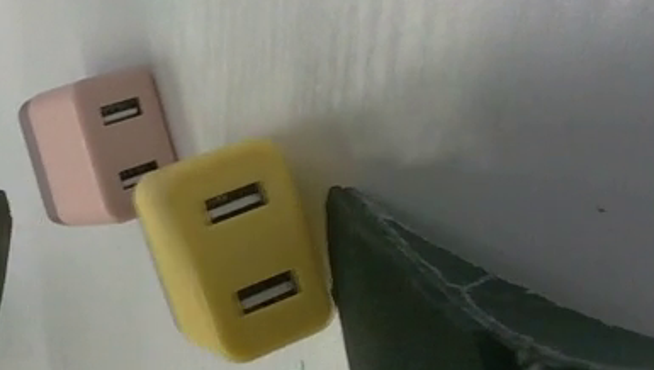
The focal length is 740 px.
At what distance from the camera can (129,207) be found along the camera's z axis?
0.626 ft

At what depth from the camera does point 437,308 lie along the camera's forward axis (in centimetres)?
9.2

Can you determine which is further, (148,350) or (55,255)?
(55,255)

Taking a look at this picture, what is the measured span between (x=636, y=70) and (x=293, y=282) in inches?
3.09

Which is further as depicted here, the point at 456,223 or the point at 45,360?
the point at 45,360

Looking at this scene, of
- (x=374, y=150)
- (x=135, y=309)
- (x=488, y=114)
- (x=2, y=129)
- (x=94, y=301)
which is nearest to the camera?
(x=488, y=114)

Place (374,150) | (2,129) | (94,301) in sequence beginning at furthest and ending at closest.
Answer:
1. (2,129)
2. (94,301)
3. (374,150)

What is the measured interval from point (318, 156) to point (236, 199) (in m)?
0.020

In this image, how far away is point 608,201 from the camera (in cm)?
11.6

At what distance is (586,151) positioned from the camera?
11.6cm

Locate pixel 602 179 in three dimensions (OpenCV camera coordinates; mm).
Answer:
(38, -1, 115)

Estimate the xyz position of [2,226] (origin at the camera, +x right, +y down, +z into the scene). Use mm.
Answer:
(-61, 8, 131)

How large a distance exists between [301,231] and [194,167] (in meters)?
0.026

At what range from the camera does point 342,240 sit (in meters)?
0.137

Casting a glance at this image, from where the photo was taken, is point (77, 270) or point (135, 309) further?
point (77, 270)

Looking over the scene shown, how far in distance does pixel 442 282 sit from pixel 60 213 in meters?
0.142

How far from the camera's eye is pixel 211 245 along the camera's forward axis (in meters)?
0.151

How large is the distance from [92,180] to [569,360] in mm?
143

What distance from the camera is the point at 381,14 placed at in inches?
5.27

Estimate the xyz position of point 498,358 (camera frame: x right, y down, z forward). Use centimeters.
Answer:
(1.6, 1.7, 7.7)

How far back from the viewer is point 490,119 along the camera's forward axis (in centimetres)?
12.5

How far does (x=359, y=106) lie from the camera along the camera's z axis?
0.145 metres

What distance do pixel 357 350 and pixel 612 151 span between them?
0.050 metres
